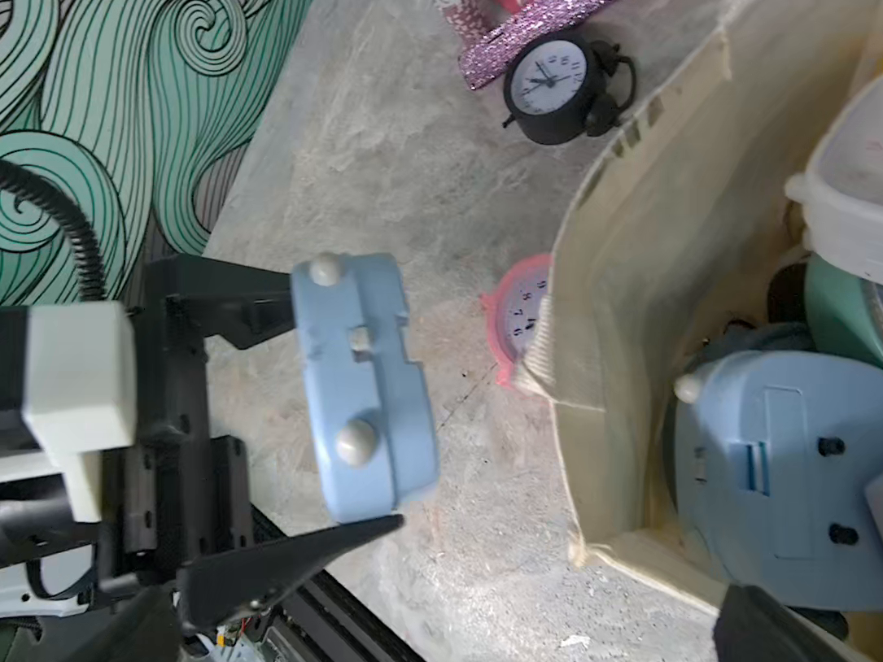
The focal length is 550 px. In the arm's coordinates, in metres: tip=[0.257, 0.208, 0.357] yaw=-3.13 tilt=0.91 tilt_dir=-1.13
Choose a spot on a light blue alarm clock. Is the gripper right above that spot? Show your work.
Light blue alarm clock: at (369, 366)
Spot straight below the gripper: (676, 543)
Gap right in the image ≈ -0.057 m
Gap up in the image ≈ 0.061 m
Image right, in the arm's axes = (cos(yaw), sin(yaw)) = (cos(-3.13), sin(-3.13)) = (-1.000, -0.012)
Image up, in the arm's axes = (-sin(yaw), cos(yaw)) = (0.012, -1.000)
Move = gap right × image right + gap up × image up = -0.057 × (-1.000, -0.012) + 0.061 × (0.012, -1.000) = (0.058, -0.060) m
New position = tip + move = (0.257, 0.208) + (0.058, -0.060) = (0.315, 0.148) m
Distance to move = √(0.058² + (-0.060)²) = 0.083 m
Lined up (within 0.02 m)? 0.083 ≥ 0.02, so no
